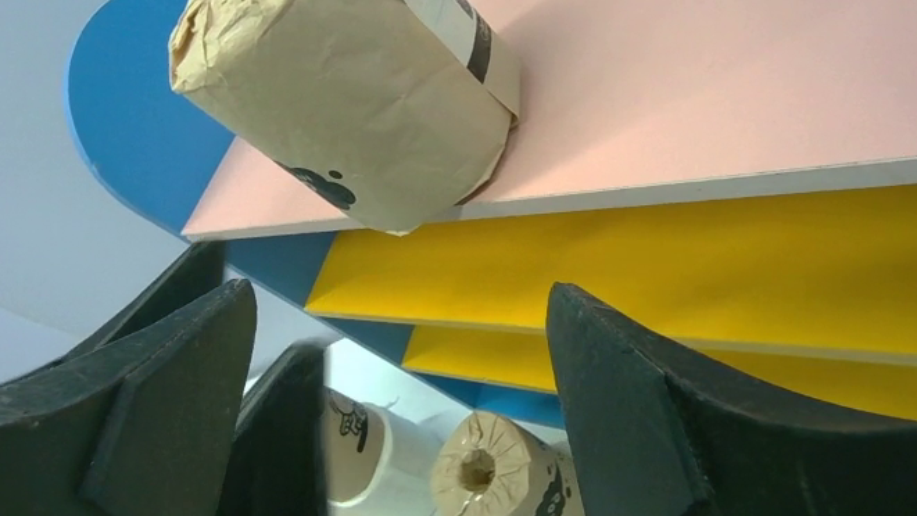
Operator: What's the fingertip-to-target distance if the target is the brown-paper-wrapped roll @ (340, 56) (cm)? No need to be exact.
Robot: approx. 10 cm
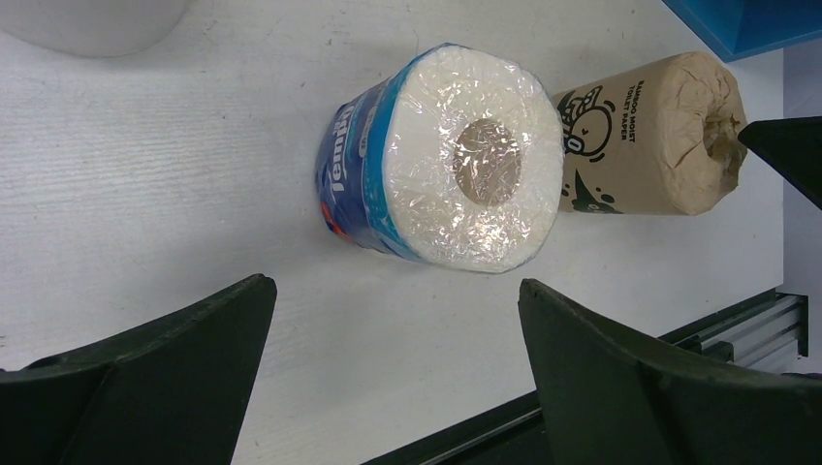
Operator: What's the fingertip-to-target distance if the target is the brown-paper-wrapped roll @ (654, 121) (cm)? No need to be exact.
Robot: approx. 20 cm
